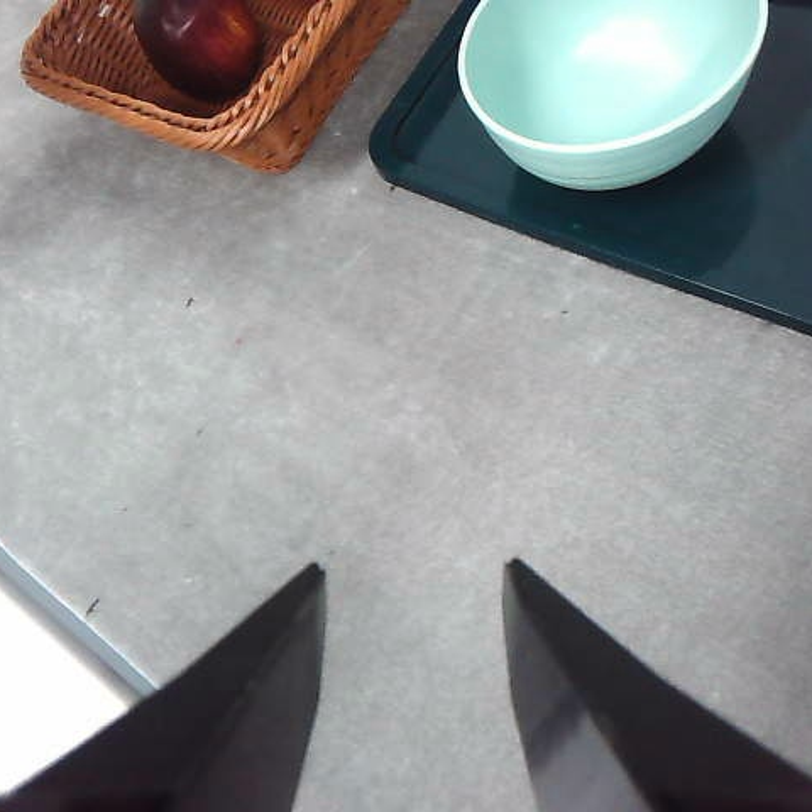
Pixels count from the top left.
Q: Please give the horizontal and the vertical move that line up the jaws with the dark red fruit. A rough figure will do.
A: Left 0.11 m, up 0.11 m.
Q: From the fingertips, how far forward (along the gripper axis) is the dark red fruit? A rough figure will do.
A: 0.35 m.
